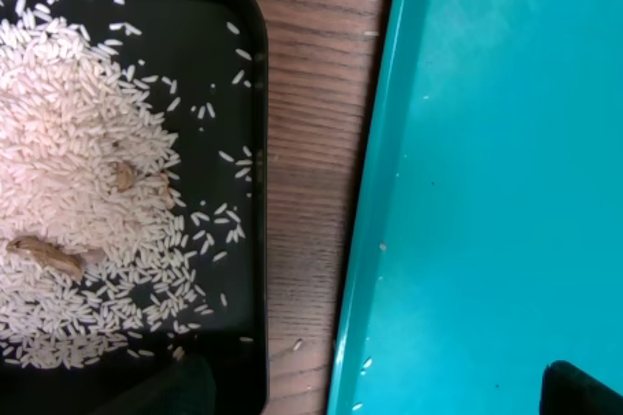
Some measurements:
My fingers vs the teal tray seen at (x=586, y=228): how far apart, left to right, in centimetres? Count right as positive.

10.6

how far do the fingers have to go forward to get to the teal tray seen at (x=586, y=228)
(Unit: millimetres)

131

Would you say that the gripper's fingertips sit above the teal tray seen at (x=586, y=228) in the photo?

no

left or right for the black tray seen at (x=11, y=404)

left

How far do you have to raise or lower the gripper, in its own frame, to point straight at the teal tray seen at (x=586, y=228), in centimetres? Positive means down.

3.0

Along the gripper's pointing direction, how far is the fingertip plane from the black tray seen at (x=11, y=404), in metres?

0.070

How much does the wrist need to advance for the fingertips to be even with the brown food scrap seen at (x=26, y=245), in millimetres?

90

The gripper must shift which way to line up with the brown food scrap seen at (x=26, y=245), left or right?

left

